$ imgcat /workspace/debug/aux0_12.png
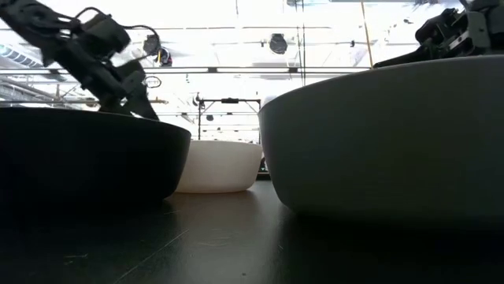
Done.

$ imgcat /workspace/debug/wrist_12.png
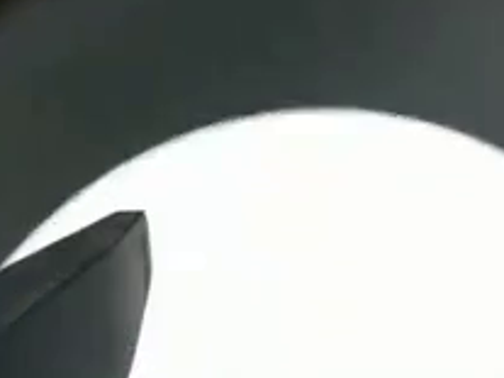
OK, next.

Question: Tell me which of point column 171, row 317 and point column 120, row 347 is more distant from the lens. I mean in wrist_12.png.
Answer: Point column 171, row 317.

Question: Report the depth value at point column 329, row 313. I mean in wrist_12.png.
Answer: Approx. 193 mm.

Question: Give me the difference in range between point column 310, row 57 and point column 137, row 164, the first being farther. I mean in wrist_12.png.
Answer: Approx. 83 mm.

